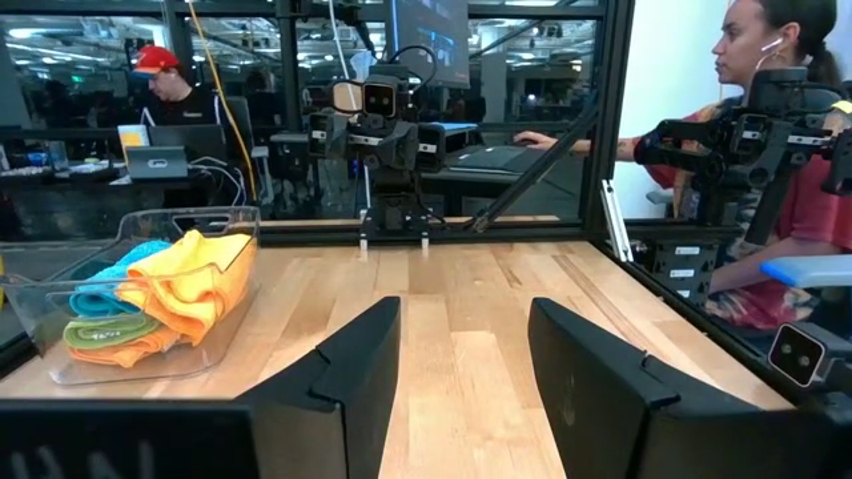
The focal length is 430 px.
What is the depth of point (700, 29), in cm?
165.9
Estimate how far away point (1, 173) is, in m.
1.795
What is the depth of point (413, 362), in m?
0.423
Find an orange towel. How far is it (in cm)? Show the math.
Position in the image: (200, 270)
Opposite edges: (160, 252), (239, 302)
Size in the image = √((239 - 160)² + (302 - 252)²) = 93 px
True size ≈ 9.4 cm
Distance from the camera = focal length · true size / size in the image = 430 · 9.4 / 93 = 43.5 cm
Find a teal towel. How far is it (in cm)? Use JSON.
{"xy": [96, 305], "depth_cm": 39.2}
